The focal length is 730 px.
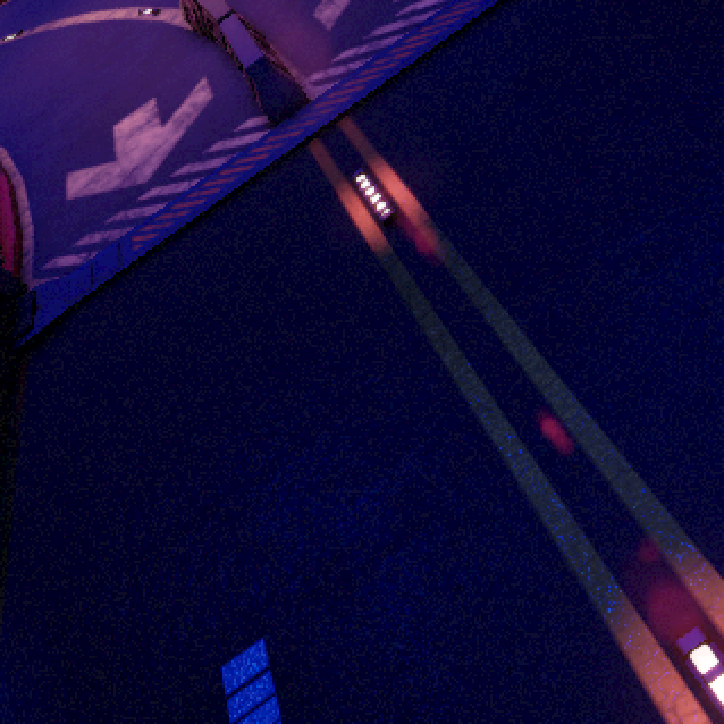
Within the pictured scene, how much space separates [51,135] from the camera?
16.2 meters

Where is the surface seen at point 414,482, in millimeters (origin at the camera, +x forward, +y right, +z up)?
(5256, 407, -859)

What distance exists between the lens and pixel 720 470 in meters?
3.96

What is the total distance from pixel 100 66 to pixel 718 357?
16.9 meters

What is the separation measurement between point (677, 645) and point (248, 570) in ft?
10.6

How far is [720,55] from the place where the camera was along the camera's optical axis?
618 cm

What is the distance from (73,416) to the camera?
27.9ft

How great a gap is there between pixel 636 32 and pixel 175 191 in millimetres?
6671

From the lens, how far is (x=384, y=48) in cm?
1023

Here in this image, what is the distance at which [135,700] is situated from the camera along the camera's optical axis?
5538 mm

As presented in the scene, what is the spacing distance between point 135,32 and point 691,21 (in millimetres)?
14863

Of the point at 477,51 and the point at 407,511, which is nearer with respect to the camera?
the point at 407,511

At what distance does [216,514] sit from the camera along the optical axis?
20.5 ft

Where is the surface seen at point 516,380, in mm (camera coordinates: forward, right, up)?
(5274, 1164, -131)

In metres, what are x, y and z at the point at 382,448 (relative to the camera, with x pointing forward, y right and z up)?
(5.64, 0.19, -0.65)

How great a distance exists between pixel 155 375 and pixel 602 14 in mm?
6247

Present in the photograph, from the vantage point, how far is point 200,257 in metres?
9.23

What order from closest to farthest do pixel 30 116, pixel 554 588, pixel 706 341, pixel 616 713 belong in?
pixel 616 713 → pixel 554 588 → pixel 706 341 → pixel 30 116

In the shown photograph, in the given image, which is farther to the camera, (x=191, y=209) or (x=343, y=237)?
(x=191, y=209)

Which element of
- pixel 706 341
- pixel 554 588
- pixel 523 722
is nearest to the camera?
pixel 523 722

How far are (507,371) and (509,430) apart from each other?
1.76 feet

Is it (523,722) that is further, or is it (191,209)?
(191,209)

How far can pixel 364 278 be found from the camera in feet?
23.4
